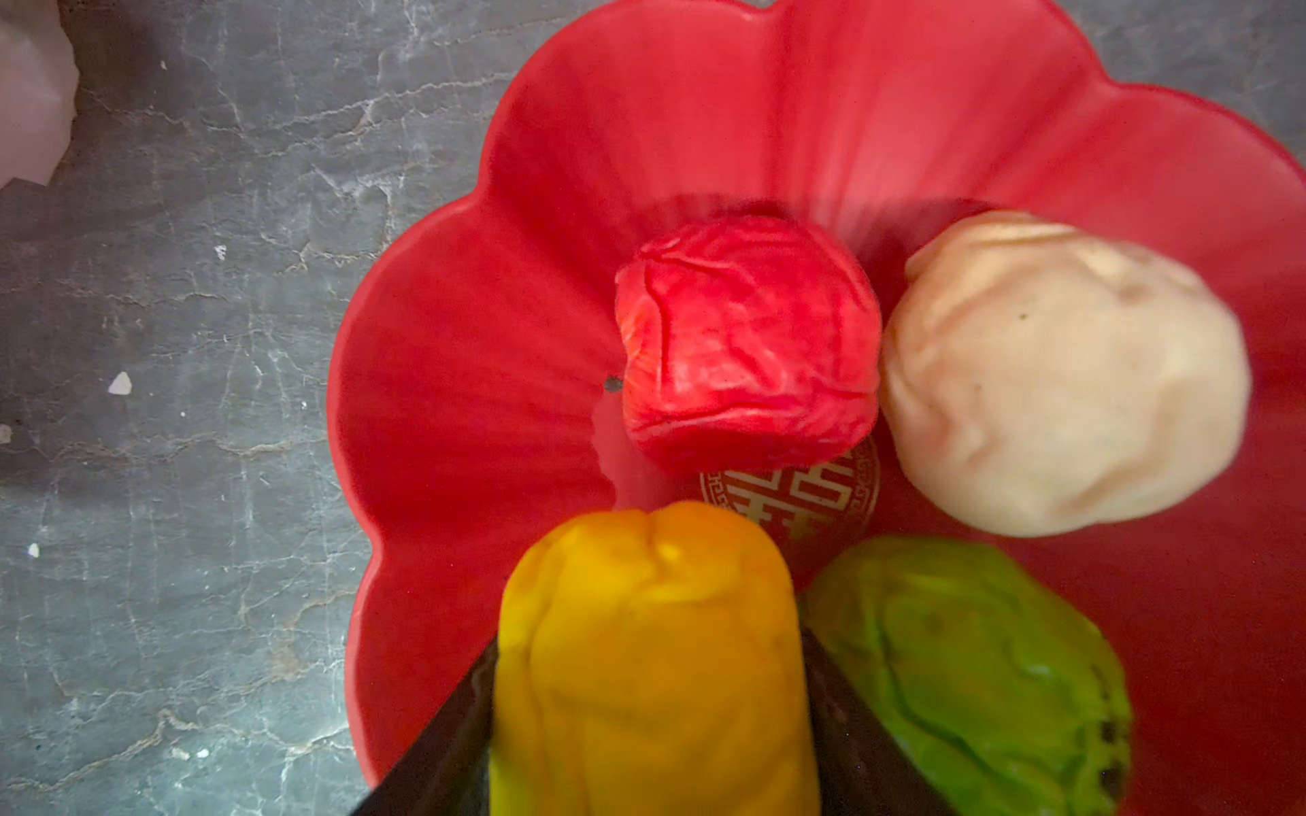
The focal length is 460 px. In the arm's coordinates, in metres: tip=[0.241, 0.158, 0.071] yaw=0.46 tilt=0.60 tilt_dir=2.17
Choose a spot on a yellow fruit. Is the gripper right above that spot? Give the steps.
Yellow fruit: pixel (650, 600)
Where the gripper would land: (640, 658)
Gap right in the picture ~ 0.003 m
Gap up in the picture ~ 0.017 m
Picture right, in the arm's axes = (cos(yaw), sin(yaw)) = (cos(0.46), sin(0.46)) = (0.896, 0.444)
Picture up, in the arm's axes = (-sin(yaw), cos(yaw)) = (-0.444, 0.896)
Move = gap right * picture right + gap up * picture up = 0.003 * (0.896, 0.444) + 0.017 * (-0.444, 0.896) = (-0.005, 0.017) m
New position = tip + move = (0.241, 0.158) + (-0.005, 0.017) = (0.236, 0.175) m
Distance to move = sqrt((-0.005)**2 + 0.017**2) = 0.018 m
Lined up (within 0.02 m)? 0.018 < 0.02, so yes
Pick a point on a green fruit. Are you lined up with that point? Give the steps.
Green fruit: pixel (968, 672)
Where the gripper would land: (640, 658)
Gap right in the picture ~ 0.065 m
Gap up in the picture ~ -0.002 m
Picture right, in the arm's axes = (cos(yaw), sin(yaw)) = (cos(0.46), sin(0.46)) = (0.896, 0.444)
Picture up, in the arm's axes = (-sin(yaw), cos(yaw)) = (-0.444, 0.896)
Move = gap right * picture right + gap up * picture up = 0.065 * (0.896, 0.444) + (-0.002) * (-0.444, 0.896) = (0.059, 0.027) m
New position = tip + move = (0.241, 0.158) + (0.059, 0.027) = (0.300, 0.185) m
Distance to move = sqrt(0.059**2 + 0.027**2) = 0.065 m
Lined up (within 0.02 m)? 0.065 >= 0.02, so no
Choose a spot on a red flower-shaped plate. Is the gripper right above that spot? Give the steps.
Red flower-shaped plate: pixel (480, 368)
Where the gripper would land: (640, 658)
Gap right in the picture ~ -0.050 m
Gap up in the picture ~ 0.063 m
Picture right, in the arm's axes = (cos(yaw), sin(yaw)) = (cos(0.46), sin(0.46)) = (0.896, 0.444)
Picture up, in the arm's axes = (-sin(yaw), cos(yaw)) = (-0.444, 0.896)
Move = gap right * picture right + gap up * picture up = -0.050 * (0.896, 0.444) + 0.063 * (-0.444, 0.896) = (-0.073, 0.034) m
New position = tip + move = (0.241, 0.158) + (-0.073, 0.034) = (0.168, 0.192) m
Distance to move = sqrt((-0.073)**2 + 0.034**2) = 0.081 m
Lined up (within 0.02 m)? 0.081 >= 0.02, so no
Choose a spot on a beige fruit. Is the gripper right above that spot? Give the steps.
Beige fruit: pixel (1060, 375)
Where the gripper would land: (640, 658)
Gap right in the picture ~ 0.085 m
Gap up in the picture ~ 0.053 m
Picture right, in the arm's axes = (cos(yaw), sin(yaw)) = (cos(0.46), sin(0.46)) = (0.896, 0.444)
Picture up, in the arm's axes = (-sin(yaw), cos(yaw)) = (-0.444, 0.896)
Move = gap right * picture right + gap up * picture up = 0.085 * (0.896, 0.444) + 0.053 * (-0.444, 0.896) = (0.053, 0.085) m
New position = tip + move = (0.241, 0.158) + (0.053, 0.085) = (0.294, 0.243) m
Distance to move = sqrt(0.053**2 + 0.085**2) = 0.100 m
Lined up (within 0.02 m)? 0.100 >= 0.02, so no
